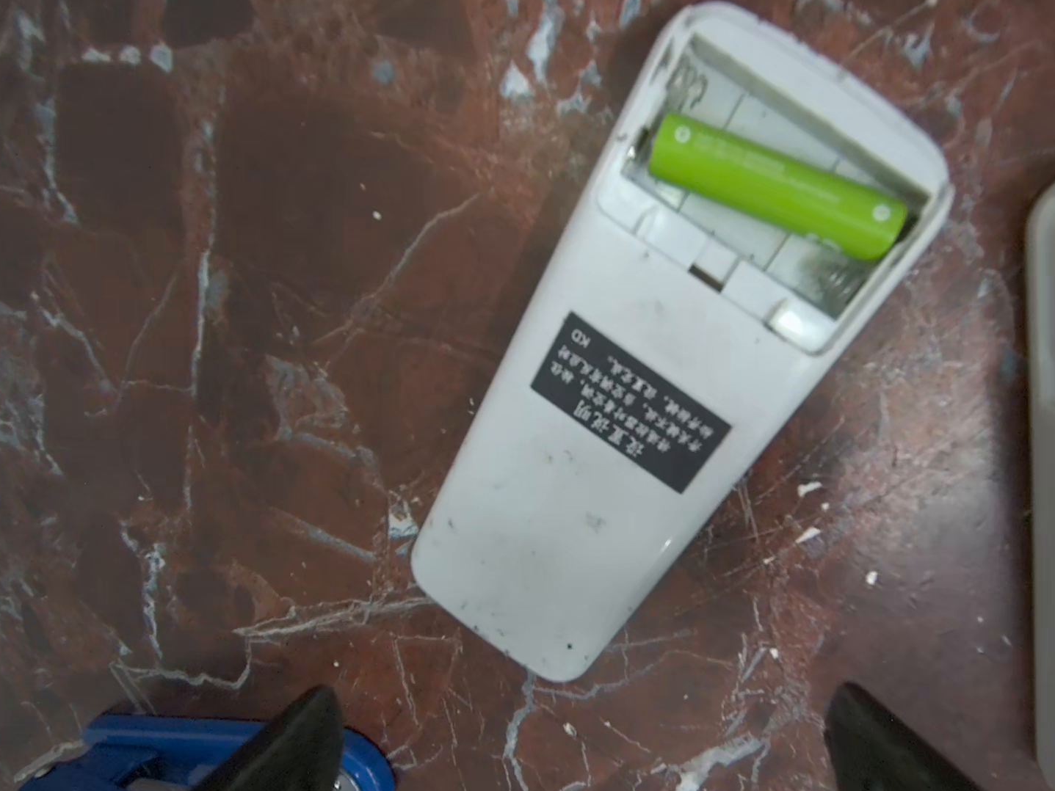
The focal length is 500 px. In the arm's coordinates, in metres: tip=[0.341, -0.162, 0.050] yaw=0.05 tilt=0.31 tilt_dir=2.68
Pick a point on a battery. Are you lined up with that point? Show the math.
Battery: pixel (708, 161)
Spot straight below the gripper: (609, 629)
Error right in the picture ≈ 0.017 m
Error up in the picture ≈ 0.092 m
Picture right, in the arm's axes = (cos(yaw), sin(yaw)) = (cos(0.05), sin(0.05)) = (0.999, 0.050)
Picture up, in the arm's axes = (-sin(yaw), cos(yaw)) = (-0.050, 0.999)
Move = error right × picture right + error up × picture up = 0.017 × (0.999, 0.050) + 0.092 × (-0.050, 0.999) = (0.012, 0.093) m
Goal = tip + move = (0.341, -0.162) + (0.012, 0.093) = (0.353, -0.069) m
Distance to move = √(0.012² + 0.093²) = 0.094 m
Lined up (within 0.02 m)? 0.094 ≥ 0.02, so no
